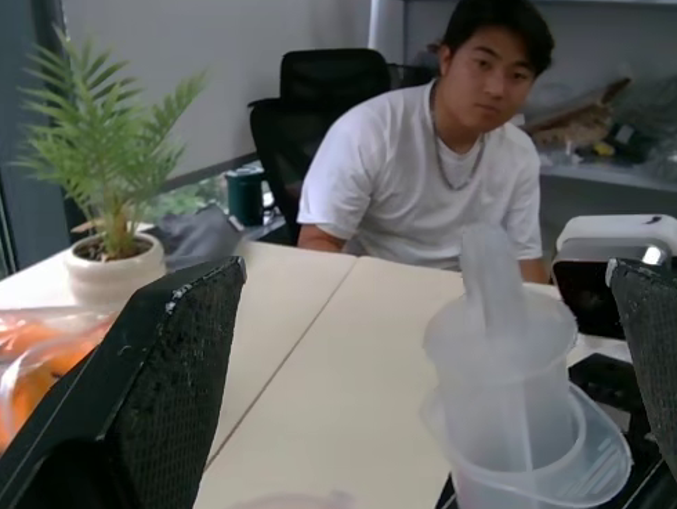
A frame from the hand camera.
nearer the camera, the surface at (488, 123) or the surface at (243, 397) ... the surface at (243, 397)
farther from camera (the person at pixel (442, 165) vs the surface at (198, 349)) ... the person at pixel (442, 165)
the surface at (112, 263) depth ... 0.539 meters
